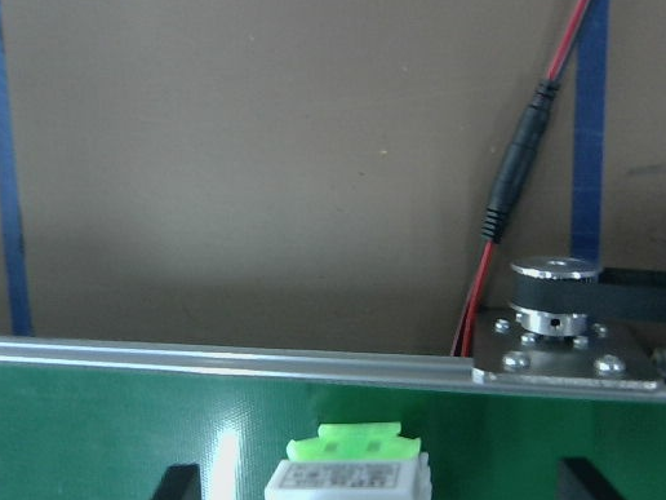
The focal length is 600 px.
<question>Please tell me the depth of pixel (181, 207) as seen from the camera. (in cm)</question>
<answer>24.9 cm</answer>
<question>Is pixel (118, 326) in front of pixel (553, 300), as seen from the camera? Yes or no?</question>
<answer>No</answer>
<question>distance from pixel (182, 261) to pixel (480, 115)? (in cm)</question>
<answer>13.4 cm</answer>
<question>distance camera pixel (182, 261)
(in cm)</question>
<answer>25.3 cm</answer>
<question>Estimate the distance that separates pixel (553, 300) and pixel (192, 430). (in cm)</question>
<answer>11.8 cm</answer>
